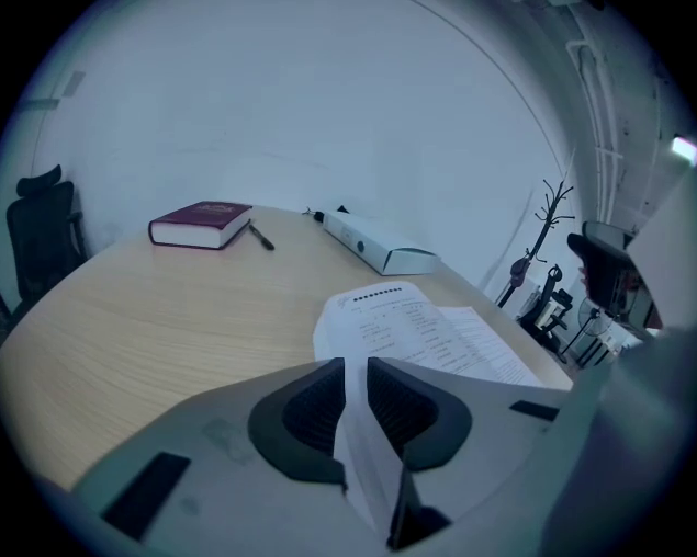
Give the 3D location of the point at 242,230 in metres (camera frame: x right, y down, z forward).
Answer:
(-0.256, -0.115, 0.352)

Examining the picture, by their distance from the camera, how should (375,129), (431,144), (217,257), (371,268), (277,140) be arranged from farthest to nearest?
(431,144)
(375,129)
(277,140)
(371,268)
(217,257)

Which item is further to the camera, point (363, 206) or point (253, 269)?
point (363, 206)

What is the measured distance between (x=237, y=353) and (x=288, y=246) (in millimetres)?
267

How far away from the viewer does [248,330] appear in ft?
0.474

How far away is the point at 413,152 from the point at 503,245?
3.789 feet

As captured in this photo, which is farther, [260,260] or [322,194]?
[322,194]

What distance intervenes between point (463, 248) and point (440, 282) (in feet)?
2.692

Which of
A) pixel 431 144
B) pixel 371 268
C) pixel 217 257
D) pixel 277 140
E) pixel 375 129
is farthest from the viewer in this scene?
pixel 431 144

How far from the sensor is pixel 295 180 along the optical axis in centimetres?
61.6

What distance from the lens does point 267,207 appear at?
24.56 inches

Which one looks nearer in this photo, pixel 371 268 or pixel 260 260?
pixel 260 260

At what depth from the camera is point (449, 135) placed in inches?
23.46

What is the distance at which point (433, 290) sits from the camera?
1.201 ft

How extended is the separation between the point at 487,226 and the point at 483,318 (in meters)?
1.047

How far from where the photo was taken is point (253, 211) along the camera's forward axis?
529 mm

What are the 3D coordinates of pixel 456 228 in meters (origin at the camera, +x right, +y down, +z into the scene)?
(0.673, -0.314, 0.905)

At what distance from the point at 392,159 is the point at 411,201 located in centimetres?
22.8

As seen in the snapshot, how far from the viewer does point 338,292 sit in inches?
9.86

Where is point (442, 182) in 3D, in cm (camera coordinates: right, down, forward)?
(50.1, -51.3, 73.6)

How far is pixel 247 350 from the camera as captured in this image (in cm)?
12.7

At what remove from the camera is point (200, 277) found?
179 mm

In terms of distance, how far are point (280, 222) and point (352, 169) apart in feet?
1.316
